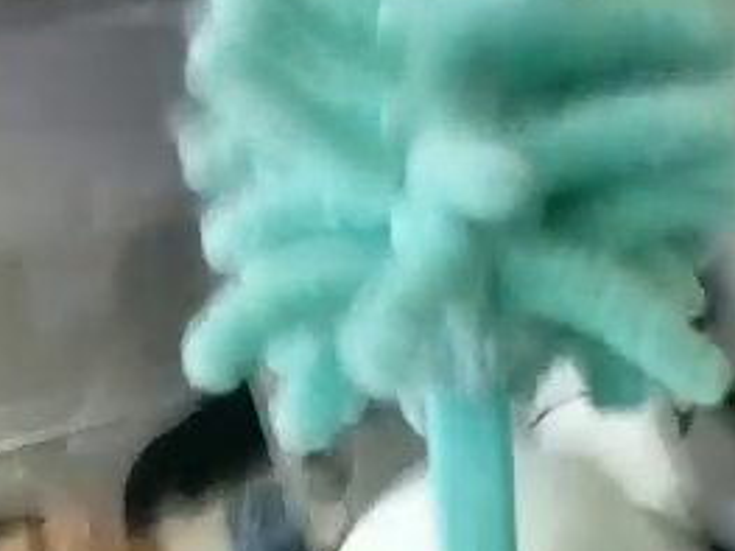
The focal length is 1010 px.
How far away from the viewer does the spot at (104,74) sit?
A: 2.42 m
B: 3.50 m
B
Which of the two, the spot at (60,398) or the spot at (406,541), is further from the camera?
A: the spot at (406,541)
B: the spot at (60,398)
B
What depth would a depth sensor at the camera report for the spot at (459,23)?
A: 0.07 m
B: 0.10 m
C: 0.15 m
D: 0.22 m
B
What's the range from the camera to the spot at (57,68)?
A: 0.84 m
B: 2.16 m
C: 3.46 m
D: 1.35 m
C
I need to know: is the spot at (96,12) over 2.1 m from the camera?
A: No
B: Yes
B
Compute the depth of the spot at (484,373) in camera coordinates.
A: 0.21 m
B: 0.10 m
B
